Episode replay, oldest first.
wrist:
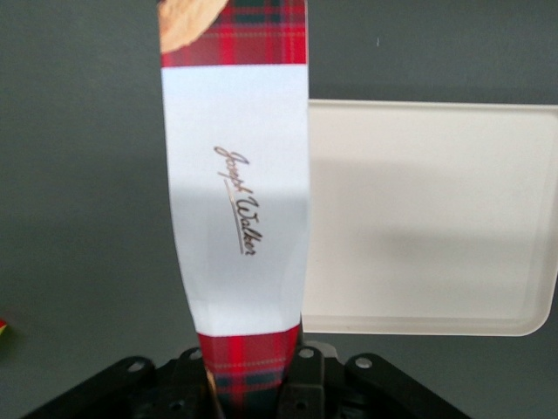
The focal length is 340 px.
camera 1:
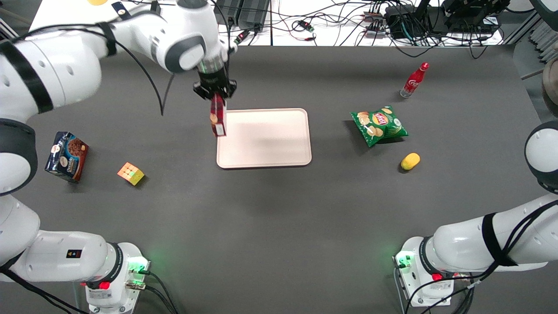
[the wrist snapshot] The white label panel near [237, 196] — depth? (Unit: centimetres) about 9.6 cm
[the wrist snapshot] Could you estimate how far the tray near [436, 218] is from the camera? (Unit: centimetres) about 39.2 cm
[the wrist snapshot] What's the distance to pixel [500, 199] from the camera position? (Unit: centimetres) about 38.4 cm
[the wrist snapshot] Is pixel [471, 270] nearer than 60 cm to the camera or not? yes
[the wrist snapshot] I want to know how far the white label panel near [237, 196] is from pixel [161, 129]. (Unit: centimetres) about 31.4 cm
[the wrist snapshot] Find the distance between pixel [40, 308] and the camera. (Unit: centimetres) about 41.7 cm
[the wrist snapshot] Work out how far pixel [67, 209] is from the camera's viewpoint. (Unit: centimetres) about 39.1 cm
